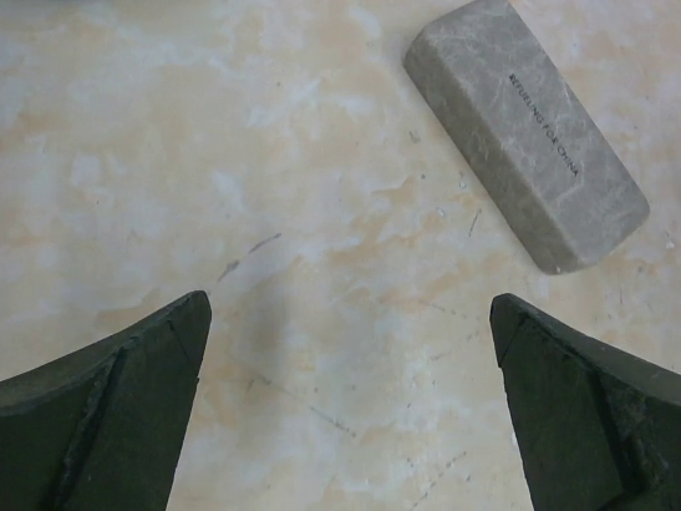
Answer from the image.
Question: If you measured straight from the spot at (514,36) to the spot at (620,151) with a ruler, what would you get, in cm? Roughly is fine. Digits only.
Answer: 12

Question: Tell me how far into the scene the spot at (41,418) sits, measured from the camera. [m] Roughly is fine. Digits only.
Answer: 0.07

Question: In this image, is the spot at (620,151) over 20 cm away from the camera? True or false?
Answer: true

